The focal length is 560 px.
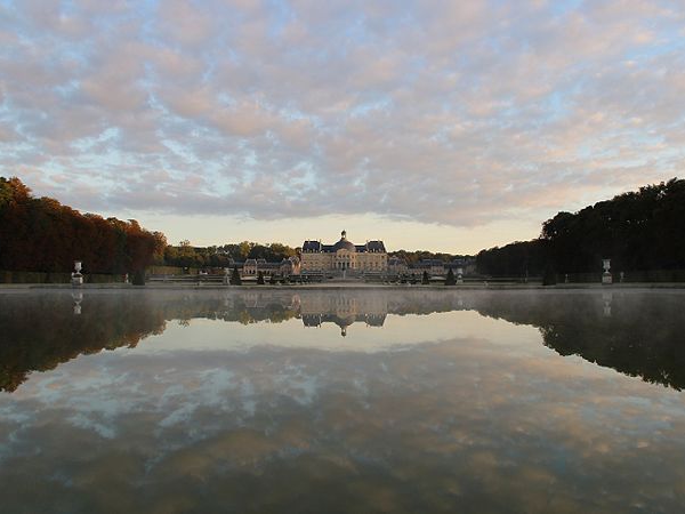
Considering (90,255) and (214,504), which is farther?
(90,255)

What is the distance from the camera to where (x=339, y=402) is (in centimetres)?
631

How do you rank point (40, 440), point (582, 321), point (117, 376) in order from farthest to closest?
point (582, 321), point (117, 376), point (40, 440)

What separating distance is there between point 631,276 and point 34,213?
58595 mm

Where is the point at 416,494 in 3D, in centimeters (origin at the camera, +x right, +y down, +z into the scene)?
(51, 162, 387)

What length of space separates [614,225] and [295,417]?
6496 cm

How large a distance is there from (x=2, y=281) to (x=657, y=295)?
165ft

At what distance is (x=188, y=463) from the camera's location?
444cm

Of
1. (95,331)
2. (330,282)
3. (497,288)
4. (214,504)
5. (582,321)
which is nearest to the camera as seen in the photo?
(214,504)

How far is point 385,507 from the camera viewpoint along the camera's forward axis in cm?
365

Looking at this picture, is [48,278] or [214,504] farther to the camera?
[48,278]

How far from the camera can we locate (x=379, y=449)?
4.74 metres

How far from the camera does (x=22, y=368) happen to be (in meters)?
8.31

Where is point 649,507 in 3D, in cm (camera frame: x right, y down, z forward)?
(198, 162, 364)

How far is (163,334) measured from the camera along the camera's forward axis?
1284 cm

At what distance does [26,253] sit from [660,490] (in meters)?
56.7

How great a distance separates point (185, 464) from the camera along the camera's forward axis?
443 centimetres

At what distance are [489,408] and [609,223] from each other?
6440 centimetres

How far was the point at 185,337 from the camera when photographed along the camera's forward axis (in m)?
12.2

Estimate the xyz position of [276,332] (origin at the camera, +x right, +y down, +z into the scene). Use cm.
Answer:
(-152, 176, 1311)

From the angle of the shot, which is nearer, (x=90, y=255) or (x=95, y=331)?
(x=95, y=331)

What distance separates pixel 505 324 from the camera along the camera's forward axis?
15015mm

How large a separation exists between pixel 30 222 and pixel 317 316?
144 feet
